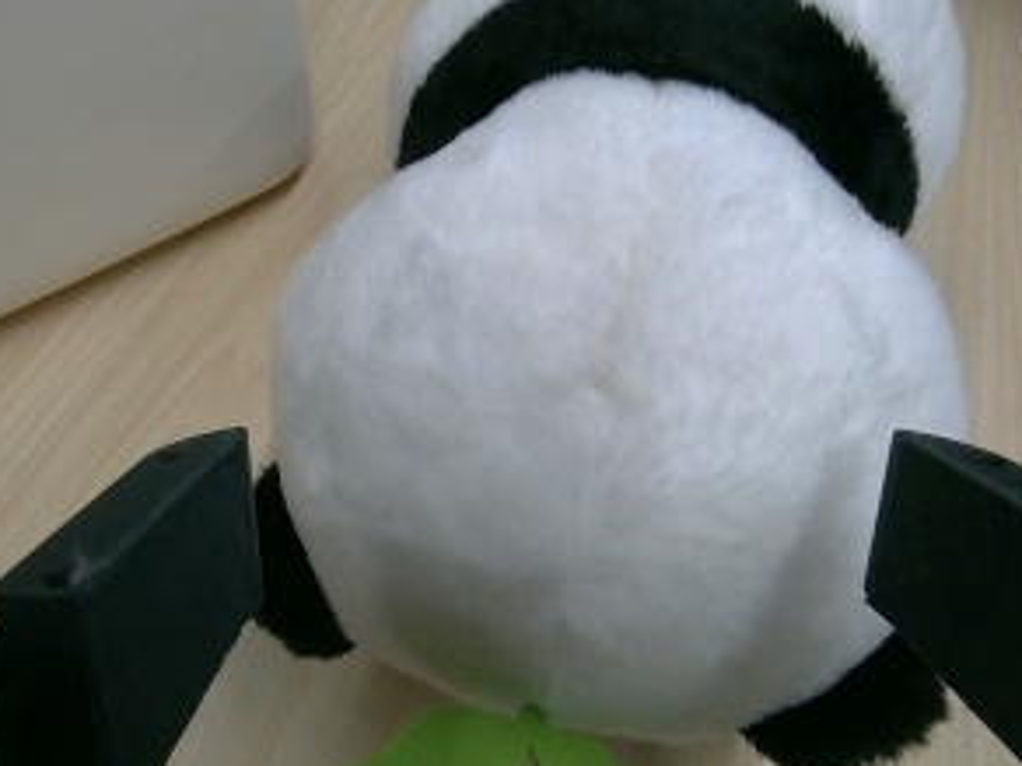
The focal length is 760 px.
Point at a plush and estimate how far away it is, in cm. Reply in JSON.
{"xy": [617, 337], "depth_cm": 10.9}
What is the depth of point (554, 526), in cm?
10.7
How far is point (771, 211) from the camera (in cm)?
12.0
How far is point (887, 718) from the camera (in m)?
0.127
